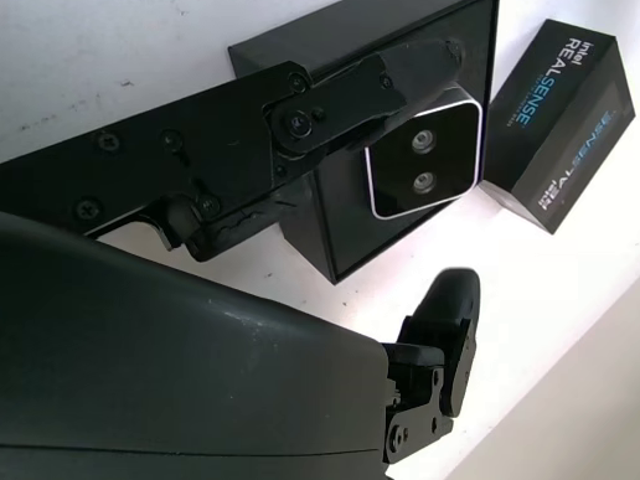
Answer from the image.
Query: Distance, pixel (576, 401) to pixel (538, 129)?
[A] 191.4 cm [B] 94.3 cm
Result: B
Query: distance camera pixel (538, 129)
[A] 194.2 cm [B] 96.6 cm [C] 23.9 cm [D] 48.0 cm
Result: C
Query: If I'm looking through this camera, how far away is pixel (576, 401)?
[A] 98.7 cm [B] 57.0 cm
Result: A
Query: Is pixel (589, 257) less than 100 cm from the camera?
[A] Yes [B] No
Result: A
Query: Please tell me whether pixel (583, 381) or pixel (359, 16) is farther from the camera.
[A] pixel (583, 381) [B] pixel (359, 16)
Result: A
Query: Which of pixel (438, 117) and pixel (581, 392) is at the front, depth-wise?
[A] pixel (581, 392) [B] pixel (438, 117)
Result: B
